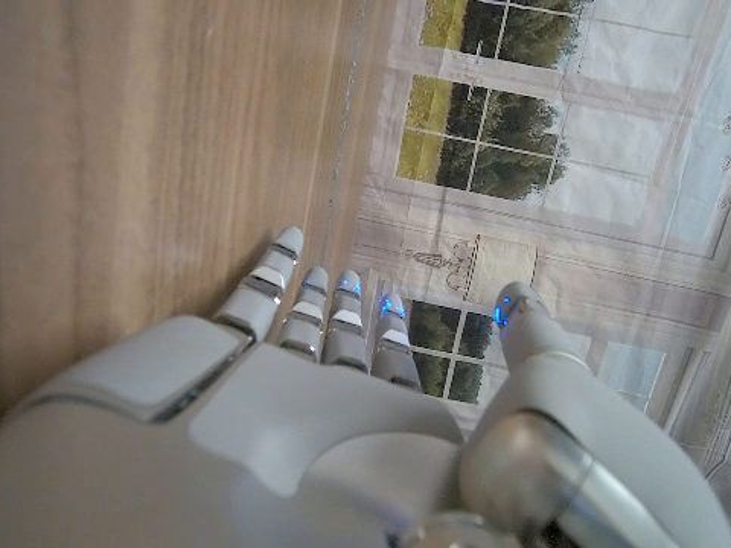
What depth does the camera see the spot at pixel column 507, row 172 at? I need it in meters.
Around 0.564 m.
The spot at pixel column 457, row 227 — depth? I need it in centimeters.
58.5 cm or so.
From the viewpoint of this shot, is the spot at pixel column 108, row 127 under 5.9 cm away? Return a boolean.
false
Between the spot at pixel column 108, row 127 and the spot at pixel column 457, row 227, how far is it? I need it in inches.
It's about 21.6 in.
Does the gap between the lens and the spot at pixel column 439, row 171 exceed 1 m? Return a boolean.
false
